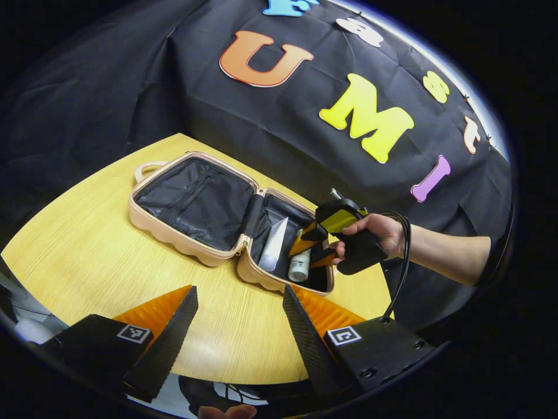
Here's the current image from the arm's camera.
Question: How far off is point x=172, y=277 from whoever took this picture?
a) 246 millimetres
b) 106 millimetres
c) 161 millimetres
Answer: a) 246 millimetres

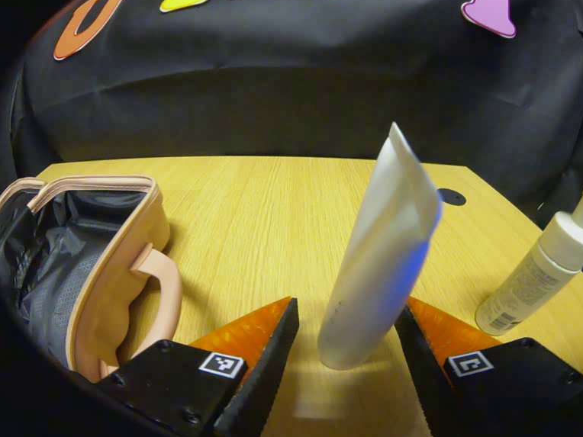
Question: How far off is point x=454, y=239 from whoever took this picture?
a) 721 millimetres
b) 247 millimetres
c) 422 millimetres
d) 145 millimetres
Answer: b) 247 millimetres

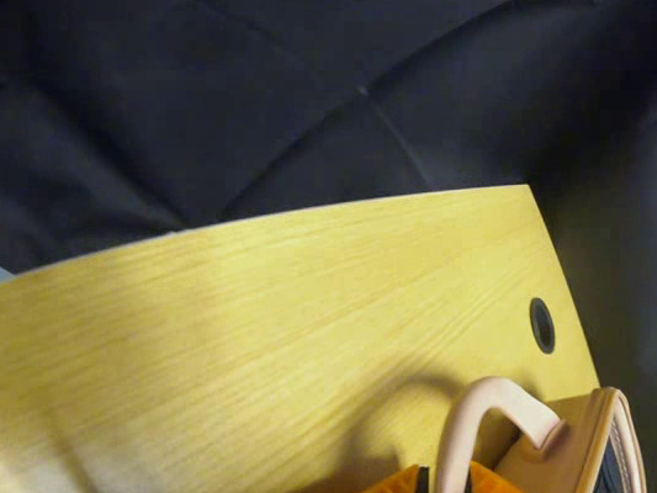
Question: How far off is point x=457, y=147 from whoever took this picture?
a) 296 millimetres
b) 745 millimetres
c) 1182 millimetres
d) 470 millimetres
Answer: d) 470 millimetres

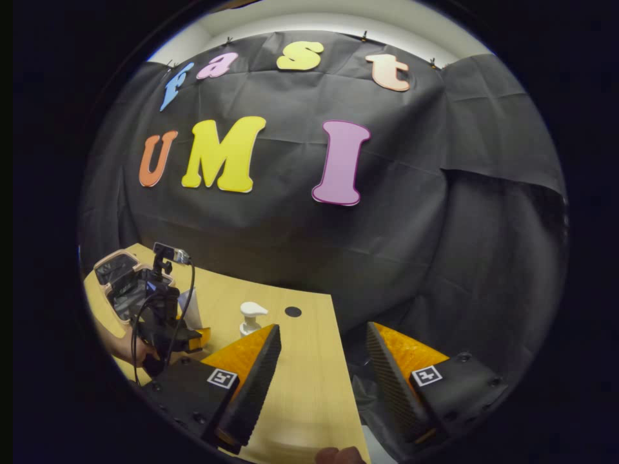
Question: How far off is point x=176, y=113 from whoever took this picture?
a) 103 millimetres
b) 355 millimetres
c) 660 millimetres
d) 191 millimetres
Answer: c) 660 millimetres

